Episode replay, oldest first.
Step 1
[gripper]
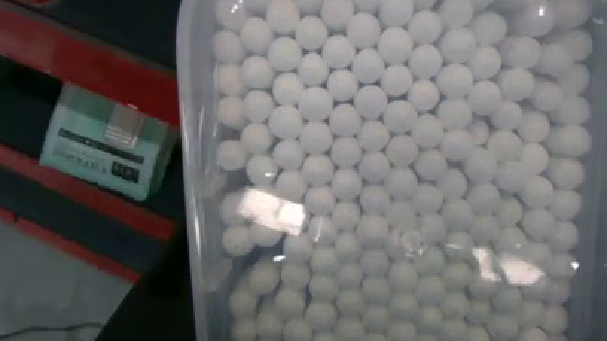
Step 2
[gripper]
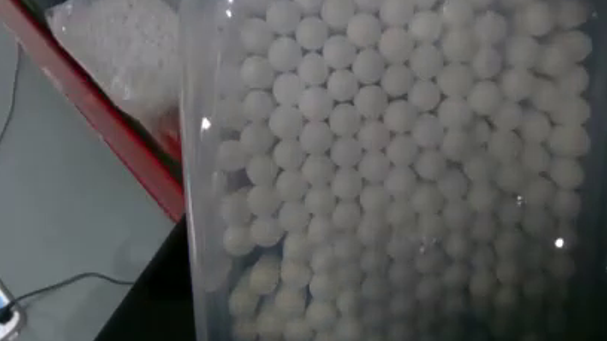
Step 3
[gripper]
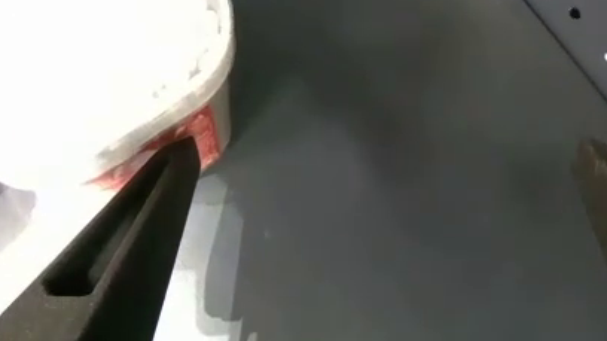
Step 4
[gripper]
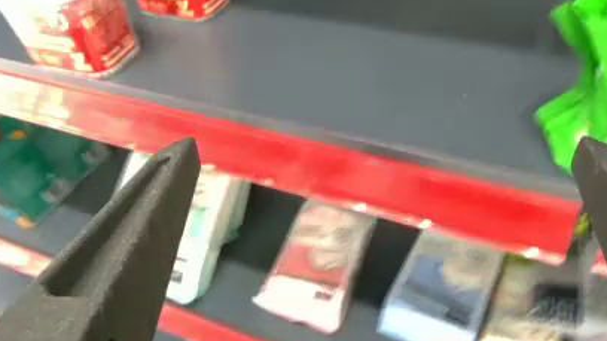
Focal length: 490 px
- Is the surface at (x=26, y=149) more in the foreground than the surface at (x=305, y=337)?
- no
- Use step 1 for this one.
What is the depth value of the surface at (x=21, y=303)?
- 47.1 in
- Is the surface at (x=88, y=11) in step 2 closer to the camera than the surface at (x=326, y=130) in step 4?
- yes
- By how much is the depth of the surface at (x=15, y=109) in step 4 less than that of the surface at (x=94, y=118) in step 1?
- 11.1 in
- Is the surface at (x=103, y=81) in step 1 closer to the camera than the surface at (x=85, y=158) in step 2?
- yes
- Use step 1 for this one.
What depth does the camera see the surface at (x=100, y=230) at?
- 45.2 in
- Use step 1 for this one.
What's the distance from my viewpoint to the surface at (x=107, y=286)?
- 46.5 in
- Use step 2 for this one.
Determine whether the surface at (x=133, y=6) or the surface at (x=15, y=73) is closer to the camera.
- the surface at (x=133, y=6)
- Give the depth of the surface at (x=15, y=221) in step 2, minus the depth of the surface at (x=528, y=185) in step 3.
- 44.7 in
